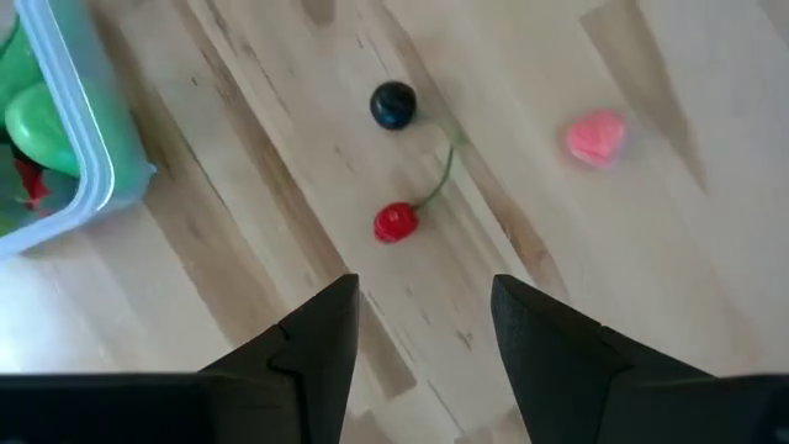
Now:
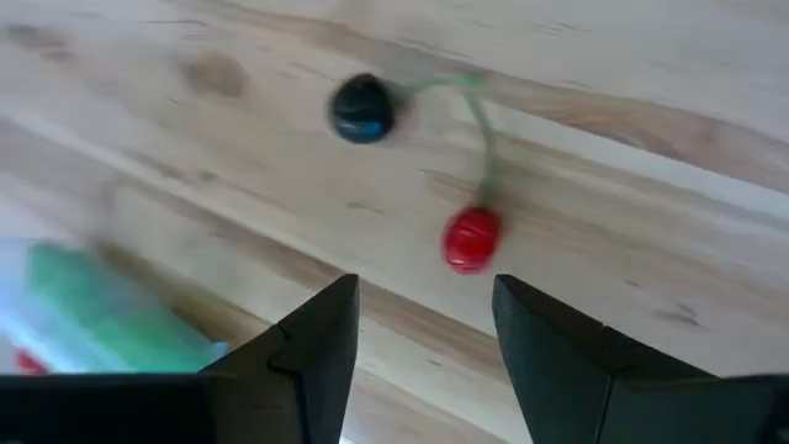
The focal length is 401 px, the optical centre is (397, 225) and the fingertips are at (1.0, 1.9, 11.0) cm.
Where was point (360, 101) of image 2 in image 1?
[397, 100]
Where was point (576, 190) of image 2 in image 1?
[465, 238]
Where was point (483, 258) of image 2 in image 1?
[393, 239]
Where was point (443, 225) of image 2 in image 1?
[385, 204]
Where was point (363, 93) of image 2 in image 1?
[402, 97]
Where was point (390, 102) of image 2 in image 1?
[412, 115]
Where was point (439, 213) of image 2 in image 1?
[384, 195]
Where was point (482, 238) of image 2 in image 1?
[401, 227]
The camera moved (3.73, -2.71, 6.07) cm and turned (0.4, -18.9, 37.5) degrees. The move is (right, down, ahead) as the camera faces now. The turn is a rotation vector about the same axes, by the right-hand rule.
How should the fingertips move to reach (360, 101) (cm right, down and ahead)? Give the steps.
In image 1: (397, 100)
Lens distortion: small
With the camera's turn undone = (397, 100) rotated by (-0.4, 18.9, -37.5) degrees = (445, 84)
Parallax in x = 445 - 360 = 85 px
Pixels from centre = 445 - 397 = 48 px
Depth = (focal length · move right - pixels from centre · move ahead) / parallax = (401 · 3.73 - 48 · 6.07) / 85 = (1495.73 - 291.36) / 85 = 1204.37 / 85 = 14.2 cm
Right of the camera = (x - centre x) · depth / focal length = (360 - 397) · 14.2 / 401 = -1.3 cm
Down from the camera = (y - centre y) · depth / focal length = (101 - 225) · 14.2 / 401 = -4.4 cm
Offset = (right, down, depth) - fingertips = (-1.3, -4.4, 14.2) - (1.0, 1.9, 11.0) = (-2.3, -6.3, 3.2) cm
Between the fingers? no
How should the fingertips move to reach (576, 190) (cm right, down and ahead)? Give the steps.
In image 1: (465, 238)
Lens distortion: small
With the camera's turn undone = (465, 238) rotated by (-0.4, 18.9, -37.5) degrees = (598, 148)
Parallax in y = 148 - 190 = -42 px
Pixels from centre = 148 - 225 = -77 px
Depth = (focal length · move down - pixels from centre · move ahead) / parallax = (401 · (-2.71) - (-77) · 6.07) / (-42) = (-1086.71 - (-467.39)) / (-42) = -619.32 / (-42) = 14.7 cm
Right of the camera = (x - centre x) · depth / focal length = (576 - 397) · 14.7 / 401 = 6.6 cm
Down from the camera = (y - centre y) · depth / focal length = (190 - 225) · 14.7 / 401 = -1.3 cm
Offset = (right, down, depth) - fingertips = (6.6, -1.3, 14.7) - (1.0, 1.9, 11.0) = (5.6, -3.2, 3.7) cm
Between the fingers? no
